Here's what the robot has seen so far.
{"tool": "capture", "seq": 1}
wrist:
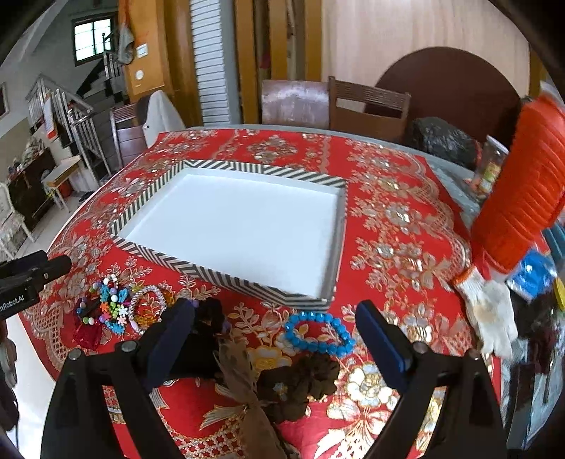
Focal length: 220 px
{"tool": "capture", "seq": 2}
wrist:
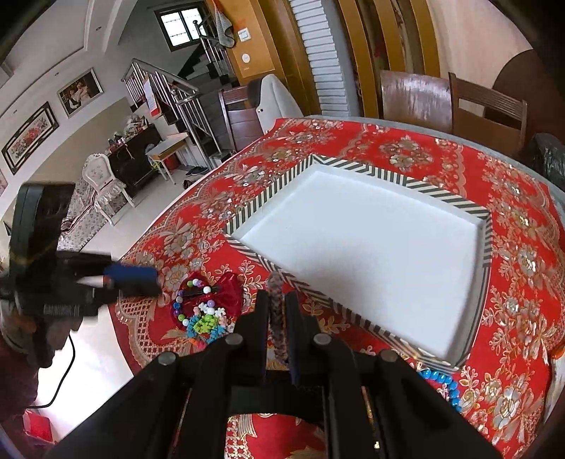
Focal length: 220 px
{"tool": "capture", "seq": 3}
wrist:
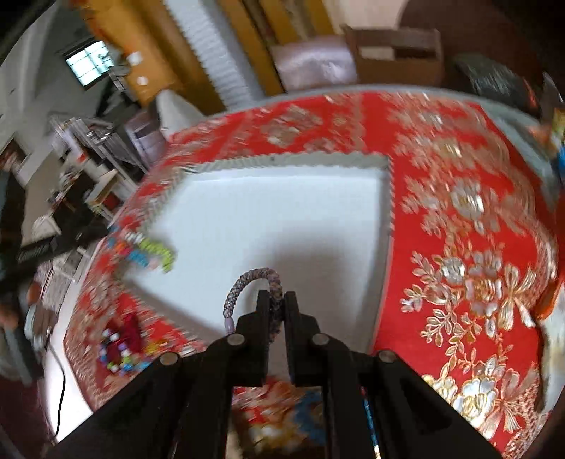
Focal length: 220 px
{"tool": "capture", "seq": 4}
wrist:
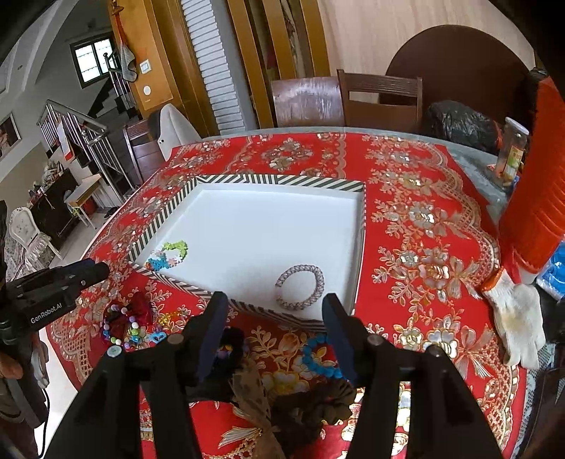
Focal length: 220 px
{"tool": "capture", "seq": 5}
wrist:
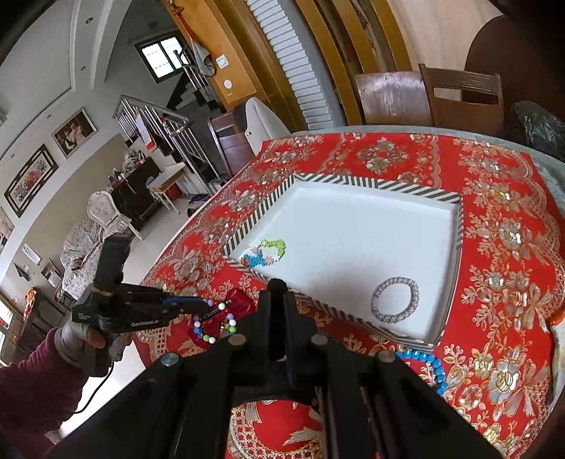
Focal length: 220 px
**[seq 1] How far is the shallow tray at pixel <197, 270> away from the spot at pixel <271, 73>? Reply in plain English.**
It comes to 43.3 inches.

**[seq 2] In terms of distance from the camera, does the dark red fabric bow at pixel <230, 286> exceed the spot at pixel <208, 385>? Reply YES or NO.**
YES.

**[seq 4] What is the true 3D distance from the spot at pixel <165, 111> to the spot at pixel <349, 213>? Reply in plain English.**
Straight line: 40.9 inches.

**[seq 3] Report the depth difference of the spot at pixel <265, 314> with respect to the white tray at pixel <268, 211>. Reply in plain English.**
About -6.3 inches.

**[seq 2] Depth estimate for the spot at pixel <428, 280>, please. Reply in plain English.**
About 7.8 inches from the camera.

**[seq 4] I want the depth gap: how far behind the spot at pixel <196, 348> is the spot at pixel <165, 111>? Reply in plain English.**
Roughly 30.3 inches.

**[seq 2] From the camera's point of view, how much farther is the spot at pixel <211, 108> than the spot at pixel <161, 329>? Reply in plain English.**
About 72.2 inches.

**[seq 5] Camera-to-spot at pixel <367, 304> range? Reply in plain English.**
It's 9.0 inches away.

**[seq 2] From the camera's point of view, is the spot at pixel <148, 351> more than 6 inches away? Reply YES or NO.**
YES.

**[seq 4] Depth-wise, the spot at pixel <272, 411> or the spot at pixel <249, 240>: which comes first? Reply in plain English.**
The closer one is the spot at pixel <272, 411>.

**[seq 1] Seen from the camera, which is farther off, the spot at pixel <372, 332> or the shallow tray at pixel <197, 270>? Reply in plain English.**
Probably the shallow tray at pixel <197, 270>.

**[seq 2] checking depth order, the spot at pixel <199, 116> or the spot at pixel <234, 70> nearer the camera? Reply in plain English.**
The spot at pixel <234, 70>.

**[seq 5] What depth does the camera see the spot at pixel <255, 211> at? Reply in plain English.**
15.6 inches or so.

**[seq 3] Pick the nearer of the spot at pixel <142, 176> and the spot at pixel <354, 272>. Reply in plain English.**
The spot at pixel <354, 272> is the nearer one.

